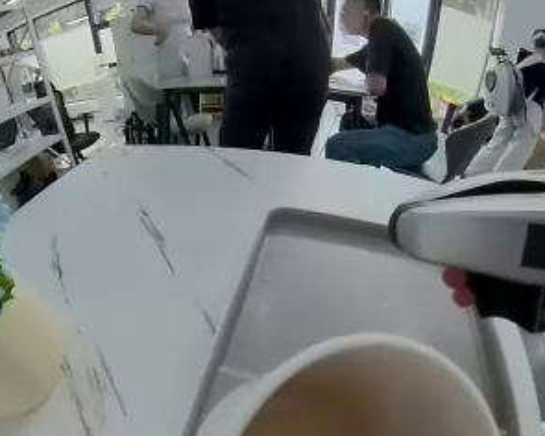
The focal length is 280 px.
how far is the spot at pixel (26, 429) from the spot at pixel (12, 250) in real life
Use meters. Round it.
Best guess: 0.26 m.
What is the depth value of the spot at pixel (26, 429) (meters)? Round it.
0.11 m or so.
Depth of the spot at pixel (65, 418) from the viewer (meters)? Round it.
It's about 0.12 m away.
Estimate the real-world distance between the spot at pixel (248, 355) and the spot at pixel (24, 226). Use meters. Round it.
Best guess: 0.38 m.
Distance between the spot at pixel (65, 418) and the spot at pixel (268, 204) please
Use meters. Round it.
It comes to 0.33 m.
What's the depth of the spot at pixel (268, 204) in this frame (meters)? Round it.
Its depth is about 0.38 m.
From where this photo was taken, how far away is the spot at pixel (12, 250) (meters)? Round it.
0.27 m, roughly.
